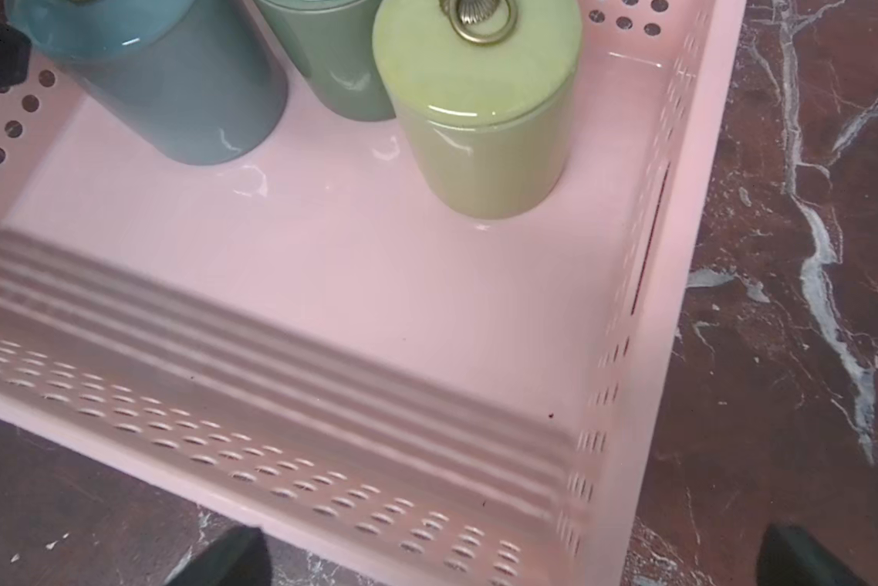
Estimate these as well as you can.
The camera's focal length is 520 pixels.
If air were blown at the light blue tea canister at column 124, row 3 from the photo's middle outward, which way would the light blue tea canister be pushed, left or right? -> Left.
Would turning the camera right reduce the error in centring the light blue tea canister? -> No.
